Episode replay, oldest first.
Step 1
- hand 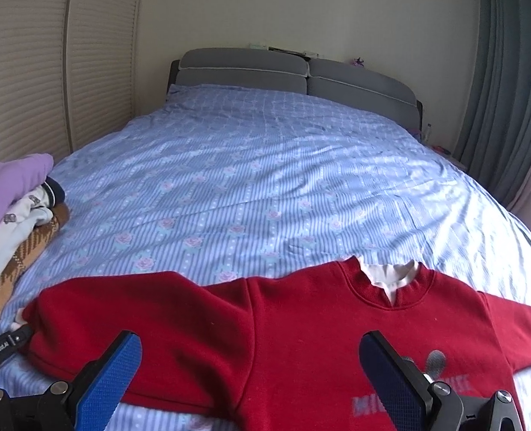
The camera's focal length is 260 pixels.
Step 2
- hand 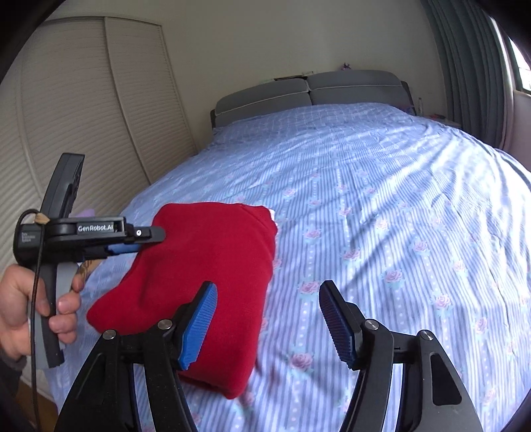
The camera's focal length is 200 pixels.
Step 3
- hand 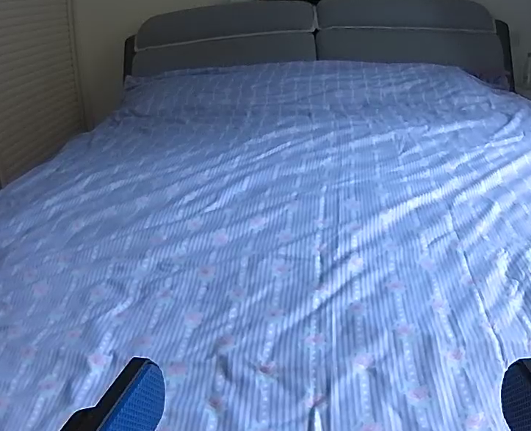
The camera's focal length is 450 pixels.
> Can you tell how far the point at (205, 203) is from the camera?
0.814 m from the camera.
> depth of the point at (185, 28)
The camera is 2.049 m from the point at (185, 28).
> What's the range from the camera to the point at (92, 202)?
It's about 0.891 m away.
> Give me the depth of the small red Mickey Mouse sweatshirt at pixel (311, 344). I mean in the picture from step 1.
Roughly 0.230 m.
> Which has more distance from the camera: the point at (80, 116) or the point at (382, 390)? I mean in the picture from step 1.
The more distant is the point at (80, 116).
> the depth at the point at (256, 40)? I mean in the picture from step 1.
Maybe 1.717 m.
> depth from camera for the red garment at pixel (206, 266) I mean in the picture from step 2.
0.182 m, roughly.
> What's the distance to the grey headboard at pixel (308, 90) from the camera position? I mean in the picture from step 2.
Somewhere near 1.417 m.
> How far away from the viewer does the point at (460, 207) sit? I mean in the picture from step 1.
Its depth is about 0.619 m.
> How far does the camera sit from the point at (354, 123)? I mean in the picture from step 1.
Its depth is about 1.285 m.
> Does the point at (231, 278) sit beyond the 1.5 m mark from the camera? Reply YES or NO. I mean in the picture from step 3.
NO
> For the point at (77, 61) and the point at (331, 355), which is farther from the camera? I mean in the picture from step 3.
The farther one is the point at (77, 61).
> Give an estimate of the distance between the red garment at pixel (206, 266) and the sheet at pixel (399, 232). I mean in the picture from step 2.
Somewhere around 0.233 m.
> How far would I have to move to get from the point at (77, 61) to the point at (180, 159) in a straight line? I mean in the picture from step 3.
approx 1.772 m
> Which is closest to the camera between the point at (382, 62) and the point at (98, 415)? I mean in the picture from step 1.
Pretty sure it's the point at (98, 415).
